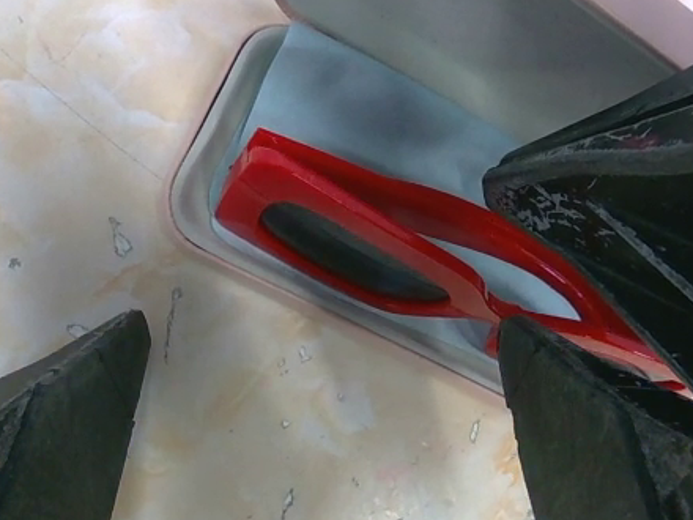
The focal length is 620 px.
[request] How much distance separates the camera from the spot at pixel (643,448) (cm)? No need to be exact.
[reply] The camera is 8 cm from the spot at pixel (643,448).
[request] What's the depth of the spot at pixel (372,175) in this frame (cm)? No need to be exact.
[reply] Depth: 14 cm.
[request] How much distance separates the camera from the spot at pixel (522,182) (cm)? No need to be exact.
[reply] Close to 13 cm.
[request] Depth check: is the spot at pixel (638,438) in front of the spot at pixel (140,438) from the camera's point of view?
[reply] Yes.
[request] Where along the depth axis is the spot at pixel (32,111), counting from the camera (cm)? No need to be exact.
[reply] Approximately 15 cm.
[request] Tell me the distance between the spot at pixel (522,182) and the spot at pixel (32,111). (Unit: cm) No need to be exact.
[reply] approx 12 cm
